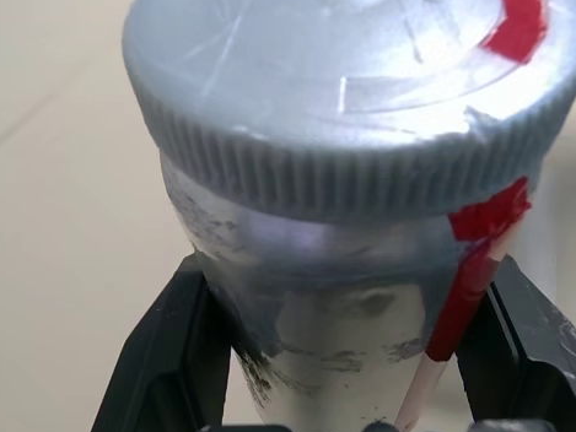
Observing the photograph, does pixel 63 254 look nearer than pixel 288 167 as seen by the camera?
No

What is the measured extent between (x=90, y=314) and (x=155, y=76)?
0.23 m

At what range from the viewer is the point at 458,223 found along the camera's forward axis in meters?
0.07

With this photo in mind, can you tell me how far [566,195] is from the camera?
0.27 metres

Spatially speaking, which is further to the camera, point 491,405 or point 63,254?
point 63,254

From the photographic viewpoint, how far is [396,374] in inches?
3.80

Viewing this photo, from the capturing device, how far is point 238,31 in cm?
6.6

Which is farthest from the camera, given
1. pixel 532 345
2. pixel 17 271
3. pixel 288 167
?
pixel 17 271

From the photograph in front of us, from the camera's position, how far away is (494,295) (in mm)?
95

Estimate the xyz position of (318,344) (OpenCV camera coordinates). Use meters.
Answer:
(0.006, 0.023, 0.086)

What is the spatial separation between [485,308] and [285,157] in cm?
5.9

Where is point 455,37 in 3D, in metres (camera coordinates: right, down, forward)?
(0.021, -0.023, 0.062)

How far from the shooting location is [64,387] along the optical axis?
0.754 feet

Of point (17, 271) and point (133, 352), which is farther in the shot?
point (17, 271)

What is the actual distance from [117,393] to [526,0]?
8.7 centimetres

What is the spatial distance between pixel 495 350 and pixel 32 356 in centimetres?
23.3

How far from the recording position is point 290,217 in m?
0.07

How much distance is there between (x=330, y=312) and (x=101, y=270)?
0.23 m

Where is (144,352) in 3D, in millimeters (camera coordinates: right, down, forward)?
(-27, 26, 90)

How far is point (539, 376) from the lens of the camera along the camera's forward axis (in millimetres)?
81

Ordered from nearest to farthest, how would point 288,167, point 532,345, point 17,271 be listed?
1. point 288,167
2. point 532,345
3. point 17,271

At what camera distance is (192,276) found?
107mm

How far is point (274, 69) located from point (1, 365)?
0.25m
